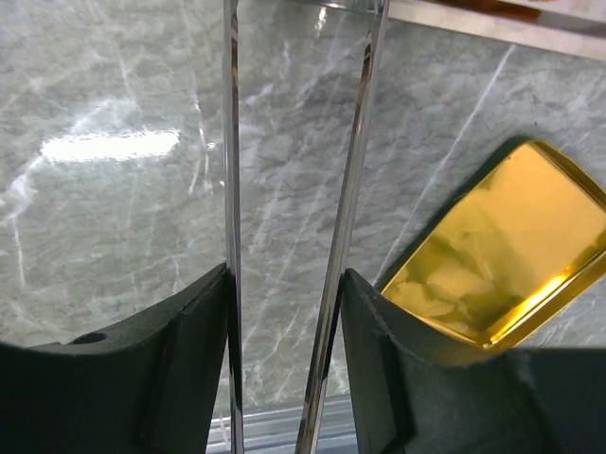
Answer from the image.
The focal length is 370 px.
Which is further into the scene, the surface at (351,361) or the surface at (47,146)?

The surface at (47,146) is deeper.

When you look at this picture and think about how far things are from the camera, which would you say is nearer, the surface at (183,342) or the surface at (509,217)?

The surface at (183,342).

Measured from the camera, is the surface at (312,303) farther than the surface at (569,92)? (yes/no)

Yes

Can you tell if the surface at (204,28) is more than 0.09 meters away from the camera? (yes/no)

Yes

